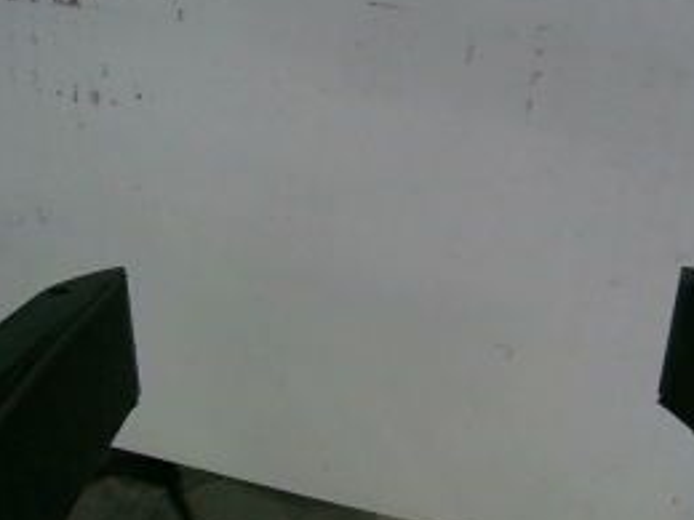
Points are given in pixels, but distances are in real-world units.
The Euclidean distance from the point at column 673, row 476 to the point at column 262, row 246 measures 21 cm.
The distance from the point at column 553, row 390 to the point at column 276, row 518 is 26 cm.
The distance between the lens and the point at column 262, row 246 is 27 cm.
Looking through the camera, the point at column 276, row 518 is about 43 cm away.
